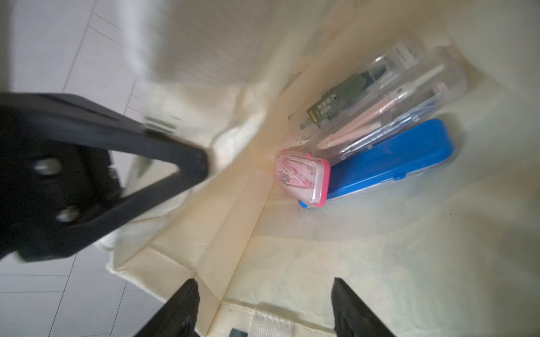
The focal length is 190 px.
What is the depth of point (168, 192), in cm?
10.5
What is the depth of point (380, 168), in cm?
17.9
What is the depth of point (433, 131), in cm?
16.0
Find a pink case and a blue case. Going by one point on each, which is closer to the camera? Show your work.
Pink case: at (302, 172), depth ≈ 23.2 cm
Blue case: at (420, 148), depth ≈ 16.0 cm
Depths: 16.0 < 23.2
Answer: blue case
